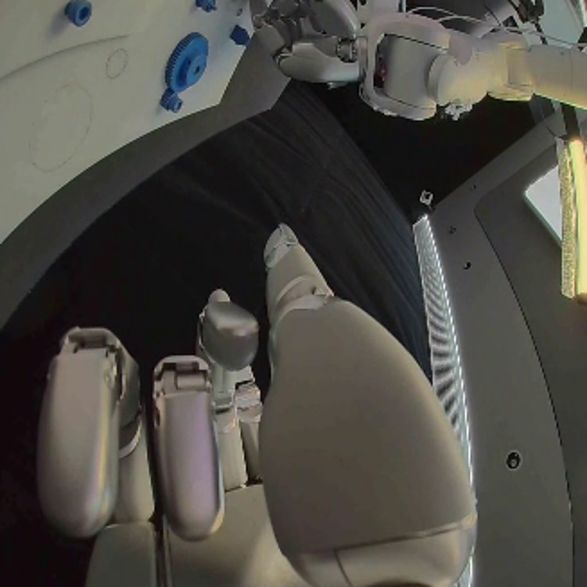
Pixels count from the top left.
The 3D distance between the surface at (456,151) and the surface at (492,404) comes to 2.65 m.
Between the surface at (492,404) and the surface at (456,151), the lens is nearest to the surface at (492,404).
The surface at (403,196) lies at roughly 3.01 m from the camera.
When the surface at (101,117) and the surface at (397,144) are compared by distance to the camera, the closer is the surface at (101,117).
